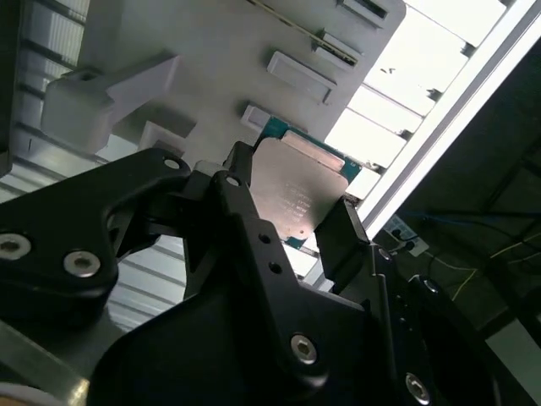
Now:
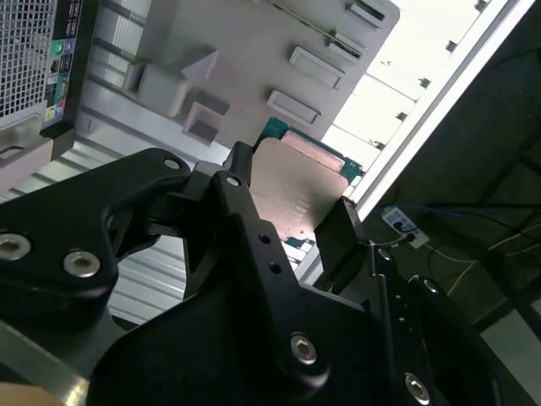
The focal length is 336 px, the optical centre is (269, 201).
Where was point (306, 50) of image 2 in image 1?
[288, 55]
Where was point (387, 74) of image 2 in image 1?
[389, 84]
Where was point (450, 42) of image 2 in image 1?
[468, 45]
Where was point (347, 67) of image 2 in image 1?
[340, 76]
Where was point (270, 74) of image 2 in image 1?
[244, 84]
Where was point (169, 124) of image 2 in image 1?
[122, 143]
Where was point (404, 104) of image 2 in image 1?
[410, 120]
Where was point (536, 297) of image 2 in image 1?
[539, 308]
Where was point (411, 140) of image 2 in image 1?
[417, 163]
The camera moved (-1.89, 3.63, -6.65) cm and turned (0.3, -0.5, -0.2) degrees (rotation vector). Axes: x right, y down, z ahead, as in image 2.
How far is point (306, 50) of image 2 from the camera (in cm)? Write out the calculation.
Match in image 1: (288, 55)
Lens distortion: small
Corrected for the turn = (288, 55) rotated by (-0.3, 0.5, 0.2) degrees = (291, 57)
Parallax in x = 291 - 306 = -15 px
Pixels from centre = 291 - 269 = 22 px
Depth = (focal length * move right - pixels from centre * move ahead) / parallax = (336 * (-1.89) - 22 * (-6.65)) / (-15) = (-635.04 - (-146.3)) / (-15) = -488.74 / (-15) = 32.6 cm
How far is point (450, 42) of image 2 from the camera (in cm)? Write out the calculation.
Match in image 1: (468, 45)
Lens distortion: small
Corrected for the turn = (468, 45) rotated by (-0.3, 0.5, 0.2) degrees = (472, 47)
Parallax in x = 472 - 450 = 22 px
Pixels from centre = 472 - 269 = 203 px
Depth = (focal length * move right - pixels from centre * move ahead) / parallax = (336 * (-1.89) - 203 * (-6.65)) / 22 = (-635.04 - (-1349.95)) / 22 = 714.91 / 22 = 32.5 cm
